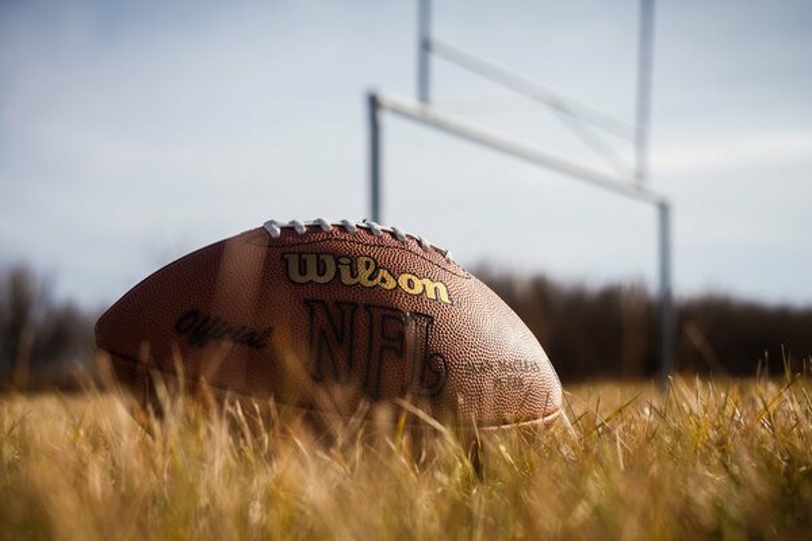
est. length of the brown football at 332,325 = 247 millimeters.
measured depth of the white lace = 793 millimeters.
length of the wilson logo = 98 millimeters.
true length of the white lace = 112 millimeters.
